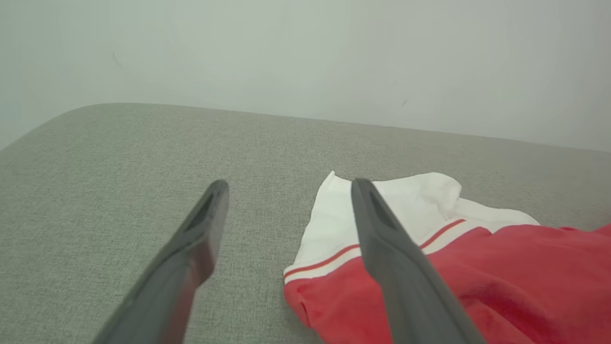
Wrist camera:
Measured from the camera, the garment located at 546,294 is 18.4 cm away.
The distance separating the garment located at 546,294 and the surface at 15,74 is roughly 88.6 cm.
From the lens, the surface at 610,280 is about 19.4 cm away.
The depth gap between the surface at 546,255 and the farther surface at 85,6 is 32.9 cm.
